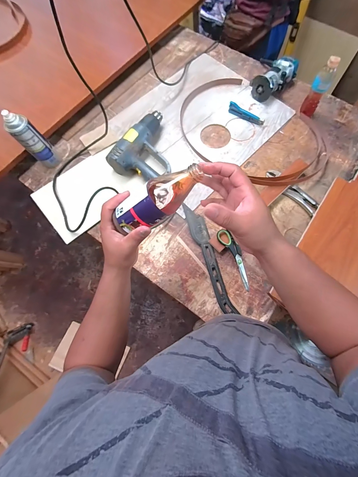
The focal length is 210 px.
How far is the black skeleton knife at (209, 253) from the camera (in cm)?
63.5
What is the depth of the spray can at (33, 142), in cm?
65.6
